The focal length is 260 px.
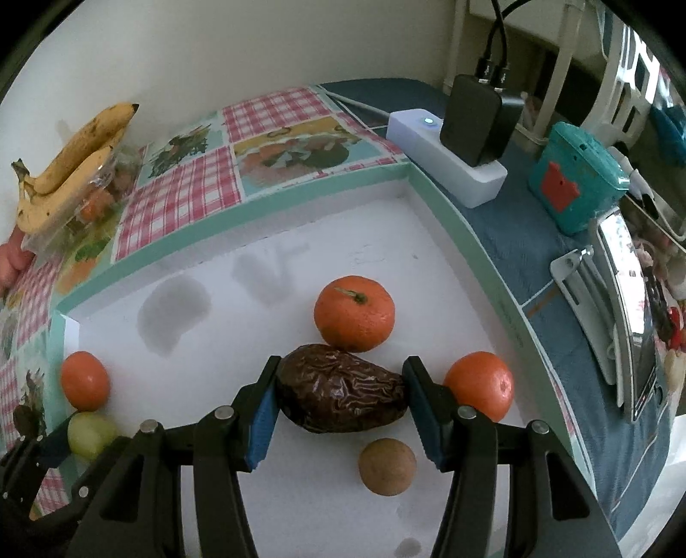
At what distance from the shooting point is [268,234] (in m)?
0.16

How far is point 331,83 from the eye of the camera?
11.88 inches

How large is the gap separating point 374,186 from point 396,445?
14.5 centimetres

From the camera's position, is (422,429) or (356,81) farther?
(356,81)

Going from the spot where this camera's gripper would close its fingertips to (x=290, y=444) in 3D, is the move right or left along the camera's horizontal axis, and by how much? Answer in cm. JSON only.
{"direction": "left", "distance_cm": 2.6}

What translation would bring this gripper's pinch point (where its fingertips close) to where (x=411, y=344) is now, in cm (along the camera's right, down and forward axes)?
(3.5, -1.1, 0.1)

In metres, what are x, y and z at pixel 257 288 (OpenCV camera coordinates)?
(-0.048, -0.004, 0.144)

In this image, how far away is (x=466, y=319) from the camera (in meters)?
0.14

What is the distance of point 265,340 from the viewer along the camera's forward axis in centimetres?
13.2

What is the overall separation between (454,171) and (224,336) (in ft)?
0.64

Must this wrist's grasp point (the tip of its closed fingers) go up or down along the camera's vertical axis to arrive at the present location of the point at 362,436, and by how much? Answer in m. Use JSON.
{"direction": "down", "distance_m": 0.030}

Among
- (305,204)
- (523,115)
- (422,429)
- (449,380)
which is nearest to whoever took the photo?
(422,429)

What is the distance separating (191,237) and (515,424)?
21.5cm

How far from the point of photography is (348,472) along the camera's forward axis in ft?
0.34

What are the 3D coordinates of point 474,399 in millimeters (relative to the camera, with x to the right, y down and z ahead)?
(55, 43, 93)

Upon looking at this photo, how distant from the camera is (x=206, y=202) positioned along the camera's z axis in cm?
17.4

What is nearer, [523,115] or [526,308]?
[526,308]

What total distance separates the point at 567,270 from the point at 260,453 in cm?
23.1

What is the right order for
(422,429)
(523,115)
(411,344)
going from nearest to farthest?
1. (422,429)
2. (411,344)
3. (523,115)

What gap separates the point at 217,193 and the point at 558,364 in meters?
0.28

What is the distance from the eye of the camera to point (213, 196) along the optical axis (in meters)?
0.18

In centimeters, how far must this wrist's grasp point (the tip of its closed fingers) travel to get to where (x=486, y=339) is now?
8.0

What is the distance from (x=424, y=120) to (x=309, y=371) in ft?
0.75

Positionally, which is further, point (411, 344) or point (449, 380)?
point (411, 344)

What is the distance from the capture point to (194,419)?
11.3 cm

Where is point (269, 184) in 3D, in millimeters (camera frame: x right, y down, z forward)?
(-54, -82, 178)

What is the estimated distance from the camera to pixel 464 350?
128mm
